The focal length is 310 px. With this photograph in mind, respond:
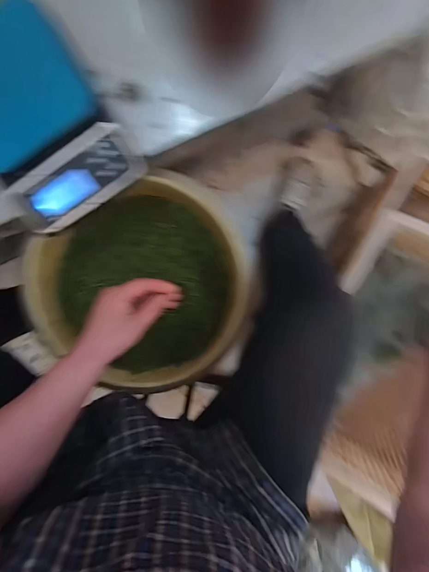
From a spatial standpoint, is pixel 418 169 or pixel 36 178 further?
pixel 418 169

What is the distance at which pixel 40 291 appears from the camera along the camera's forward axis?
514mm

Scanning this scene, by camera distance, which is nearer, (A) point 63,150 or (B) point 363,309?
(A) point 63,150

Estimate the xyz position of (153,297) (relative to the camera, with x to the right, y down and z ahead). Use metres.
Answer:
(-0.078, 0.015, 0.400)

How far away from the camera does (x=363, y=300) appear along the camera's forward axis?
57.5 cm

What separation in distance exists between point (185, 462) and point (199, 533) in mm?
141

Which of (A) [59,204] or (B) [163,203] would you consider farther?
(B) [163,203]

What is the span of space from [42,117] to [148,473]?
0.53 metres

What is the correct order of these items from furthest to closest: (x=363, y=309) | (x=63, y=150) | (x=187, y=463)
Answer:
1. (x=363, y=309)
2. (x=187, y=463)
3. (x=63, y=150)

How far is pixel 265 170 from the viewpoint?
2.604ft

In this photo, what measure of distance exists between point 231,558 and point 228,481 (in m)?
0.16

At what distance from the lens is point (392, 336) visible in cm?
55.9

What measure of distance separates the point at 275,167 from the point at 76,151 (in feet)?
1.84

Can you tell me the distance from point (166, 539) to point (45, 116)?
0.56 m

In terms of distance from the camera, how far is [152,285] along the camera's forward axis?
39.8cm

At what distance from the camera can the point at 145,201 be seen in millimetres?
571

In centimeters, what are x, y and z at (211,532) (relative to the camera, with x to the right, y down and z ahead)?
(-0.2, 20.4, 25.7)

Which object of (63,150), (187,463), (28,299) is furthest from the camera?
(28,299)

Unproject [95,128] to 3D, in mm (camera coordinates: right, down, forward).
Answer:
(-130, -172, 339)

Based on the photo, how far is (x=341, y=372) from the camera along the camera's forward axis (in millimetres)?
580

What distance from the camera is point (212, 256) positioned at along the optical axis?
1.841 ft

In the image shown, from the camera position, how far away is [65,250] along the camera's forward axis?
0.53m
